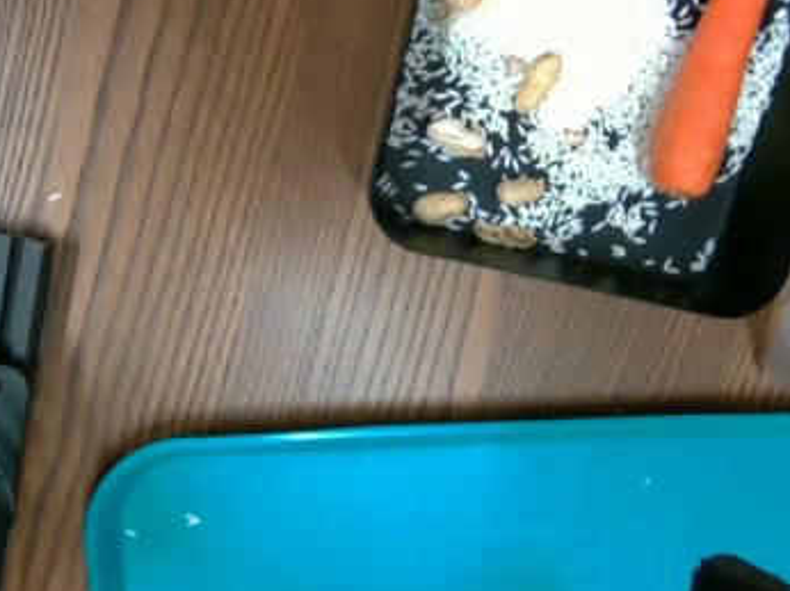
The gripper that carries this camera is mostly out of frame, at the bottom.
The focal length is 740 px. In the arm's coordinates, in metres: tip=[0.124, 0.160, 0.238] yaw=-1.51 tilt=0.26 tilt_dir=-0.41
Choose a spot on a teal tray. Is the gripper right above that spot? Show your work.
Teal tray: at (423, 573)
Going straight down, the gripper lands at: (271, 272)
Offset right in the image ≈ 0.075 m
Offset up in the image ≈ -0.155 m
Image right, in the arm's axes = (cos(yaw), sin(yaw)) = (cos(-1.51), sin(-1.51)) = (0.061, -0.998)
Image up, in the arm's axes = (-sin(yaw), cos(yaw)) = (0.998, 0.061)
Move = offset right * image right + offset up * image up = 0.075 * (0.061, -0.998) + (-0.155) * (0.998, 0.061) = (-0.150, -0.084) m
Target = tip + move = (0.124, 0.160) + (-0.150, -0.084) = (-0.026, 0.076) m
Distance to move = sqrt((-0.150)^2 + (-0.084)^2) = 0.172 m
Lined up (within 0.02 m)? 0.172 >= 0.02, so no
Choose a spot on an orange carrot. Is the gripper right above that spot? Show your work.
Orange carrot: at (692, 128)
Going straight down, the gripper lands at: (271, 272)
Offset right in the image ≈ 0.176 m
Offset up in the image ≈ 0.065 m
Image right, in the arm's axes = (cos(yaw), sin(yaw)) = (cos(-1.51), sin(-1.51)) = (0.061, -0.998)
Image up, in the arm's axes = (-sin(yaw), cos(yaw)) = (0.998, 0.061)
Move = offset right * image right + offset up * image up = 0.176 * (0.061, -0.998) + 0.065 * (0.998, 0.061) = (0.076, -0.172) m
Target = tip + move = (0.124, 0.160) + (0.076, -0.172) = (0.200, -0.012) m
Distance to move = sqrt(0.076^2 + (-0.172)^2) = 0.188 m
Lined up (within 0.02 m)? 0.188 >= 0.02, so no
